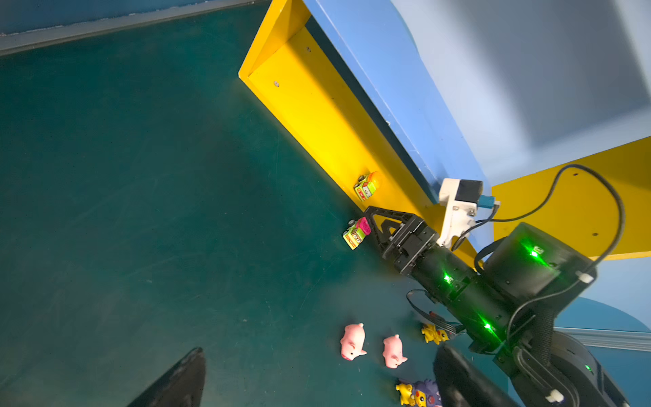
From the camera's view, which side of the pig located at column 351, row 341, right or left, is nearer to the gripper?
left
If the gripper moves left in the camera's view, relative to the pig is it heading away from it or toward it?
away from it
